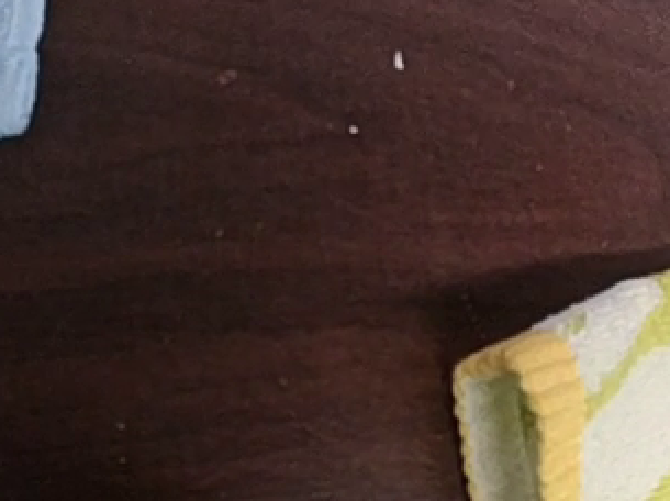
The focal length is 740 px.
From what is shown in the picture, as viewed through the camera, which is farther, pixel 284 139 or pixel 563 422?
pixel 284 139

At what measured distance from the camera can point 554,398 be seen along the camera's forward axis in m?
0.128

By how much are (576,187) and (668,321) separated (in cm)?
3.9

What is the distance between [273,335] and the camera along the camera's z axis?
142mm

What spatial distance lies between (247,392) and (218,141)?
50 mm

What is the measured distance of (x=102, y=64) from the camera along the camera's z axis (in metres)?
0.144

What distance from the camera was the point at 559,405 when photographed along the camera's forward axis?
0.128 m

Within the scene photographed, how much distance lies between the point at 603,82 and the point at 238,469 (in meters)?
0.132

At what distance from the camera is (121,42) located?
0.146 m

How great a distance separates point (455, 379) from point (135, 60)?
9.3 centimetres

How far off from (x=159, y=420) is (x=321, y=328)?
0.120 ft

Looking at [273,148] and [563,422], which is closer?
[563,422]

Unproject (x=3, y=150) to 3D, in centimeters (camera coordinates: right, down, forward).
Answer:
(-6.4, -2.1, 13.4)

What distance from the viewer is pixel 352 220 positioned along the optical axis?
6.00 inches

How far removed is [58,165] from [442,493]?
0.102 meters

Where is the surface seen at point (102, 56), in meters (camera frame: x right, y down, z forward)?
(-0.047, -0.041, 0.145)

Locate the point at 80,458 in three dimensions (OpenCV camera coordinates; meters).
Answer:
(-0.047, 0.037, 0.126)

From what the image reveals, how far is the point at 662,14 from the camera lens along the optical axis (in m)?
0.197

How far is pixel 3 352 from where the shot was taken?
0.414 ft

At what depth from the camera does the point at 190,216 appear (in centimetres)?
14.2
